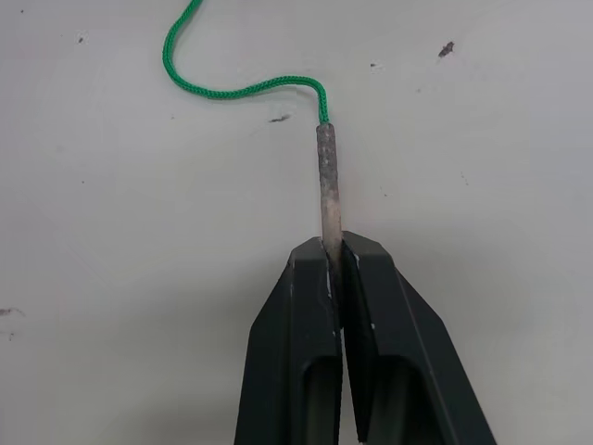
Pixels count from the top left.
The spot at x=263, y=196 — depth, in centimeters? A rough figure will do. About 11cm
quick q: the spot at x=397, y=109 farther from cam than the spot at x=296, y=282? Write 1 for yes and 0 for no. 1
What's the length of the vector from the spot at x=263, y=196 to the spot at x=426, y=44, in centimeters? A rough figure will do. About 8cm
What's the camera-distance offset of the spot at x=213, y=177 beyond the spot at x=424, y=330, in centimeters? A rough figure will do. About 5cm
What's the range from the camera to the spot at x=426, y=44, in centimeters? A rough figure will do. About 13cm
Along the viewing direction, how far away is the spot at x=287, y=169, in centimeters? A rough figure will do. About 11cm
